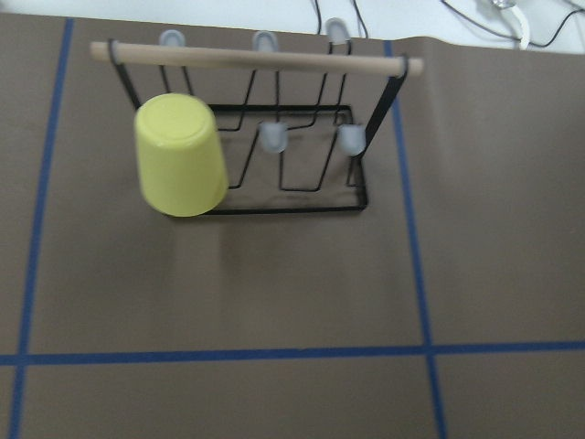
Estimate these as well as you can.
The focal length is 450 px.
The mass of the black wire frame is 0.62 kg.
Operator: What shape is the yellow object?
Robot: Tapered cylinder
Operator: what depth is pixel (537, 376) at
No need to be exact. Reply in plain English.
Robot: From the viewpoint of this photo, pixel (537, 376) is 47 cm away.
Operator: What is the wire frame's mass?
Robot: 0.62 kg
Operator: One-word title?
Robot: Rack
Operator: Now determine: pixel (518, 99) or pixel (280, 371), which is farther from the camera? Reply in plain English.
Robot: Of the two, pixel (518, 99) and pixel (280, 371), the farther is pixel (518, 99).
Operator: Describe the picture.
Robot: A yellow cup-like object sits upside down on a black wire rack with a pale wooden bar, on a brown surface marked with blue lines.
